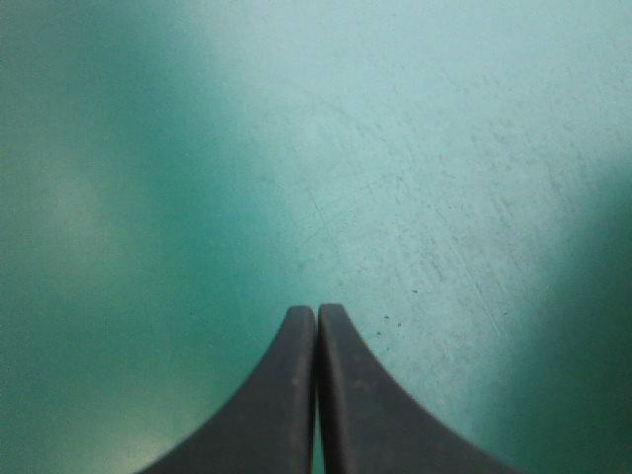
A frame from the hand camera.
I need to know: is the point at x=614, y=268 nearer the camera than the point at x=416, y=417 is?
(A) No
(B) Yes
A
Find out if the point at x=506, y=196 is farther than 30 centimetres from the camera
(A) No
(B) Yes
B
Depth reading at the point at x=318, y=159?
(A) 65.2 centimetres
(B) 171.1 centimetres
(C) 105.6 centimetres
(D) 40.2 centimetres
D
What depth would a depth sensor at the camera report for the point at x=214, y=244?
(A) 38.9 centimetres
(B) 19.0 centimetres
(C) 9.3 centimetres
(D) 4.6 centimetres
A
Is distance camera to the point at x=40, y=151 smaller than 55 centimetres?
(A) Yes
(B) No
A
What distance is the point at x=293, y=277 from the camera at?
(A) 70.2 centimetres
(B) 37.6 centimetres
B
